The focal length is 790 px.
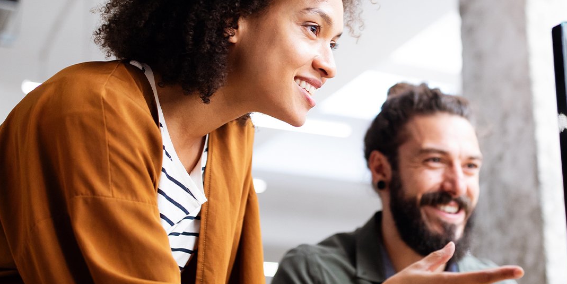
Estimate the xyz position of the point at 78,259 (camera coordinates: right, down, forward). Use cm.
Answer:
(-26, 15, 103)

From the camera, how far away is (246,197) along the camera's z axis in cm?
149

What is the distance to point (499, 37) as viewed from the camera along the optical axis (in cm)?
261

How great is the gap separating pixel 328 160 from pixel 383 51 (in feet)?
9.22

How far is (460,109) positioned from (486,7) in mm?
726

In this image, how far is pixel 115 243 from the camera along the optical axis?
1015mm

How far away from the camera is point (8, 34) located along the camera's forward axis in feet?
13.6

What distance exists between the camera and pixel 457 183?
6.50 feet

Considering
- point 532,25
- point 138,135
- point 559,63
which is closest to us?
point 559,63

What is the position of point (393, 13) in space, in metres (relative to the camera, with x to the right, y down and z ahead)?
(0.59, -0.69, 4.17)

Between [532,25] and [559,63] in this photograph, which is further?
[532,25]

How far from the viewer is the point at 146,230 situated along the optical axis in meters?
1.04

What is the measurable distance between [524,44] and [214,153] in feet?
4.71

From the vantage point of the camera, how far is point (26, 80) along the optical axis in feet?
18.8

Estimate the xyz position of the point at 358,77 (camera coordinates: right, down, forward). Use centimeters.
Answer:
(50, -43, 528)

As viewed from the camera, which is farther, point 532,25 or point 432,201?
point 532,25

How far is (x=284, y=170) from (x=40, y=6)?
3192mm

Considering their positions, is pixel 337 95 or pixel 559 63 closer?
pixel 559 63

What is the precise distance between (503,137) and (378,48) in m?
2.17

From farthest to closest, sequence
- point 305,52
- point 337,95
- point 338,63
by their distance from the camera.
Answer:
point 337,95 > point 338,63 > point 305,52

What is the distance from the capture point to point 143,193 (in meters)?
1.07

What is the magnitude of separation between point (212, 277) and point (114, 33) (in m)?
0.46

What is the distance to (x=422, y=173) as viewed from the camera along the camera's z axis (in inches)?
79.0
